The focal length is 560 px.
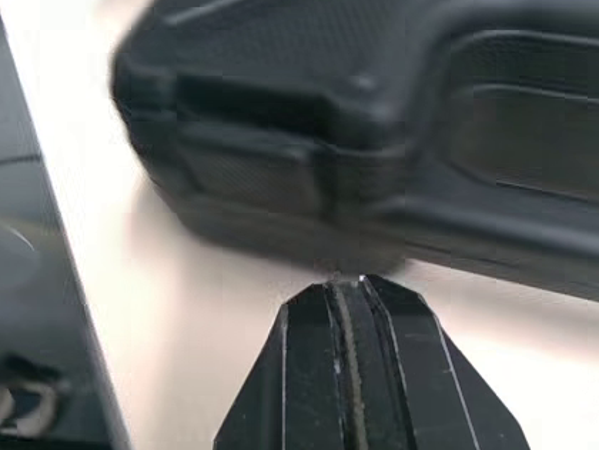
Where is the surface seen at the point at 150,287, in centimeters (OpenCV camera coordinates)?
(-4.3, 1.8, 16.1)

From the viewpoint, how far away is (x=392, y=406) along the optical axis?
62 mm

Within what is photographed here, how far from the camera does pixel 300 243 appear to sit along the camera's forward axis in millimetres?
146

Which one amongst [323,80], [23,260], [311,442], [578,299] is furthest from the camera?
[23,260]

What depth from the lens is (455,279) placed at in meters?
0.143

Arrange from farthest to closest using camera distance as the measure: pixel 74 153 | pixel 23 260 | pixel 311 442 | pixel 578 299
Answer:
1. pixel 23 260
2. pixel 74 153
3. pixel 578 299
4. pixel 311 442

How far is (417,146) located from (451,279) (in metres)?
0.043

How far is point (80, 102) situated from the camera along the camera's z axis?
8.39 inches

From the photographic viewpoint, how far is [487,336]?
134 mm

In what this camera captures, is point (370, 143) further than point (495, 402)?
Yes

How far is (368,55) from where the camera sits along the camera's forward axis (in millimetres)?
111

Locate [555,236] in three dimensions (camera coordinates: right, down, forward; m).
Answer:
(0.052, 0.002, 0.111)

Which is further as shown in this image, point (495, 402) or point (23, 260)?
point (23, 260)

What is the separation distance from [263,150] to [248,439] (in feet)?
0.234

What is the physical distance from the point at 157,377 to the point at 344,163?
75mm

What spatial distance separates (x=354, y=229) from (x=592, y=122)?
0.211 ft

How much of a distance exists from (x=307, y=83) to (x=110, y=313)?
8.8 centimetres

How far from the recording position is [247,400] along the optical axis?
0.064 meters

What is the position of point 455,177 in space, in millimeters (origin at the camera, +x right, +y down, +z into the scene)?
(33, -10, 120)

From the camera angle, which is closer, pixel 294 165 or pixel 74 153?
pixel 294 165

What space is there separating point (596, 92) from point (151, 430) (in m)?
0.133

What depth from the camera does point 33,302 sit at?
0.345m

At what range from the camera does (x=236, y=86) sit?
0.116m
